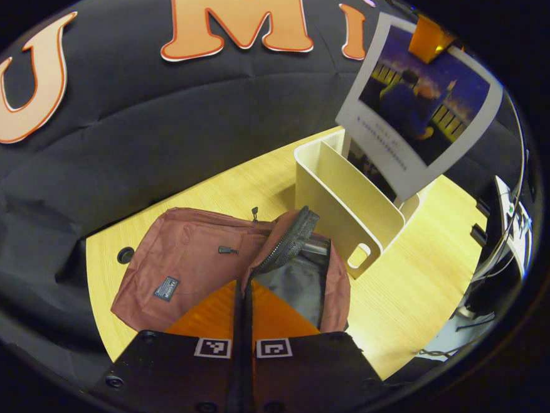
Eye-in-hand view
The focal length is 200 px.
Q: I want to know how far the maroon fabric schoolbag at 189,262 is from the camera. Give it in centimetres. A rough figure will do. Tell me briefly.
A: The maroon fabric schoolbag at 189,262 appears at a camera distance of 31 centimetres.
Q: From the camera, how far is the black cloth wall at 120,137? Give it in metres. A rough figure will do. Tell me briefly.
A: The black cloth wall at 120,137 lies at roughly 0.28 metres from the camera.
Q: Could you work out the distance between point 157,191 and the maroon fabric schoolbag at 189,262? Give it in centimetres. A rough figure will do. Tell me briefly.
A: The straight-line distance between point 157,191 and the maroon fabric schoolbag at 189,262 is 25 centimetres.
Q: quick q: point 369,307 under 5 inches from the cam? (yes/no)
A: No.
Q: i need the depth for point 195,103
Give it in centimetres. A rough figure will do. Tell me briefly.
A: The camera sees point 195,103 at a depth of 33 centimetres.
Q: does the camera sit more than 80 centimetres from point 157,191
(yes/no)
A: No.
